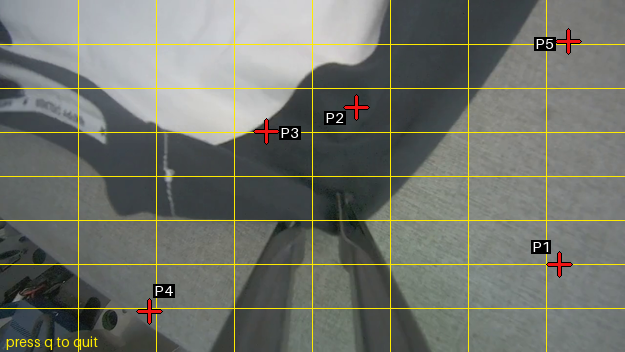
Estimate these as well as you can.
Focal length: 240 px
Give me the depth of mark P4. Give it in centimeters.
11.1
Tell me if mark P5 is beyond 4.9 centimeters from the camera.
yes
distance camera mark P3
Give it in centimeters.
10.8
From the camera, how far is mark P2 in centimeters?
10.0
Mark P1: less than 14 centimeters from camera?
yes
